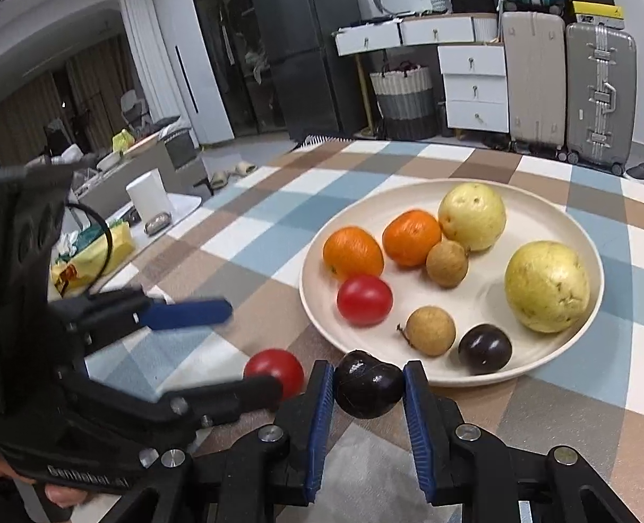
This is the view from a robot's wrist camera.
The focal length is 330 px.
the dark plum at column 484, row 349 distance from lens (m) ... 0.138
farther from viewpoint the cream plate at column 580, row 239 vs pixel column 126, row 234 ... pixel column 126, row 234
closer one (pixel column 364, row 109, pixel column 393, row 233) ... pixel column 393, row 233
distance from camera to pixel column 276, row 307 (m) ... 0.245
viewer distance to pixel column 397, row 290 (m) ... 0.217
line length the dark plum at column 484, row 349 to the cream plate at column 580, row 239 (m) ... 0.127
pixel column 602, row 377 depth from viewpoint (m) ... 0.121
